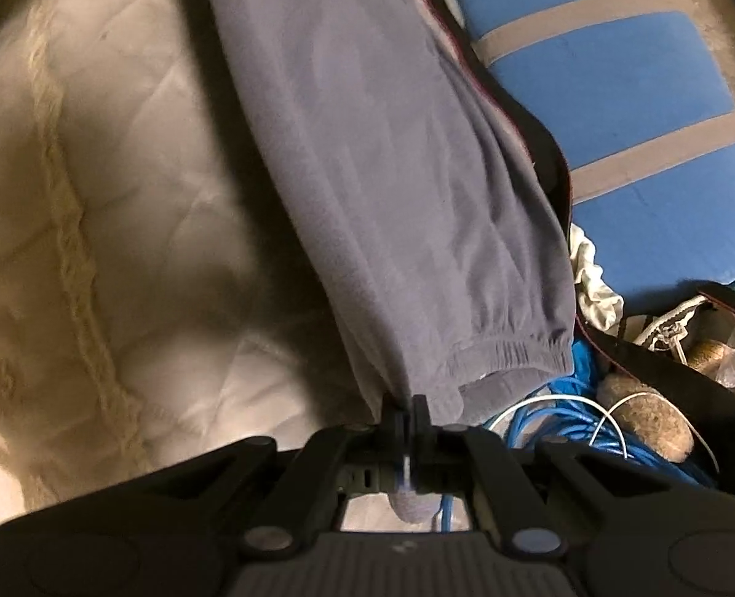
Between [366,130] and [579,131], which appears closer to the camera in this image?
[366,130]

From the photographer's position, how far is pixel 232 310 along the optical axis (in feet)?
0.627

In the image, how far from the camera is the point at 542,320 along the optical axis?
0.387 m

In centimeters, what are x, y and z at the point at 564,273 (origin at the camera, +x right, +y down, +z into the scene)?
(18.2, -2.4, 39.8)

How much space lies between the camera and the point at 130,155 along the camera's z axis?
174mm

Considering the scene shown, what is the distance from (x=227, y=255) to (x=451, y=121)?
239 millimetres

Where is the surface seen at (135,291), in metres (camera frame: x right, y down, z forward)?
(-0.094, -0.003, 0.167)

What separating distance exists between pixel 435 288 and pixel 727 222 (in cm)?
44.9

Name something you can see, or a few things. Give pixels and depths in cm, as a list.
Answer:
- cream quilted mattress (96, 189): 16.5 cm

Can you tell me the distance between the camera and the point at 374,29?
0.305 meters

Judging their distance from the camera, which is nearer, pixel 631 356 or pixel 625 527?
pixel 625 527

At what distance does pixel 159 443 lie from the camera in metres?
0.161

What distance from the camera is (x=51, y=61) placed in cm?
15.8

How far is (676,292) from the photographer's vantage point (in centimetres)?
48.1

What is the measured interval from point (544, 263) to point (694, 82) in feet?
1.203

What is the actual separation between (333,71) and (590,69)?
1.332ft

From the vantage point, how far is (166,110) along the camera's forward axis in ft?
0.614

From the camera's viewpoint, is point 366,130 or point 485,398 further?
point 485,398
